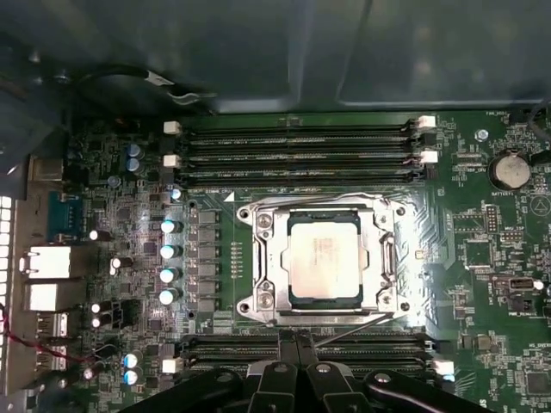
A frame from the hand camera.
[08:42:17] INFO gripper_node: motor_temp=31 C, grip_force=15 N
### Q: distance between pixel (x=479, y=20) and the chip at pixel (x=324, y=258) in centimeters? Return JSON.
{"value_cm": 13.1}

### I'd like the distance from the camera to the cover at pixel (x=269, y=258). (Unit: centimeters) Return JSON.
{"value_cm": 19.8}

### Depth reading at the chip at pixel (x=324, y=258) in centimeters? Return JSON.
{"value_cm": 19.5}

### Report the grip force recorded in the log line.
15 N

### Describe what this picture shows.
A gripper reaches in from the bottom over a green computer motherboard with a processor in its socket and memory slots on both sides.

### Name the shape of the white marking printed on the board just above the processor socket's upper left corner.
a triangle

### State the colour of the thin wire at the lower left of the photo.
red

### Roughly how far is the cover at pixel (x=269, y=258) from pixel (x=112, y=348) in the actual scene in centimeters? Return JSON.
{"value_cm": 10.6}

